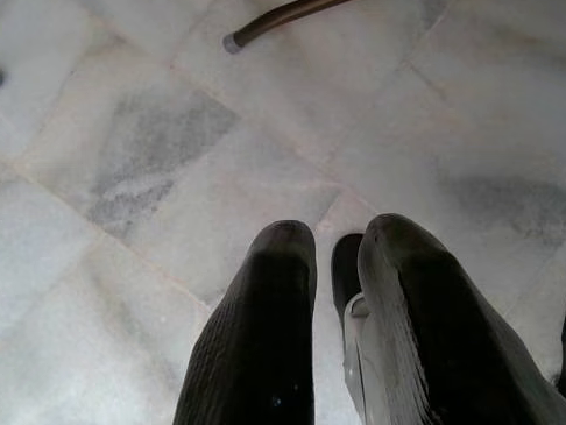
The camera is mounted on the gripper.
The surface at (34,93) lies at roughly 27.9 inches from the camera.
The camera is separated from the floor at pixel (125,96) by 27.1 inches.
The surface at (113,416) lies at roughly 26.6 inches from the camera.
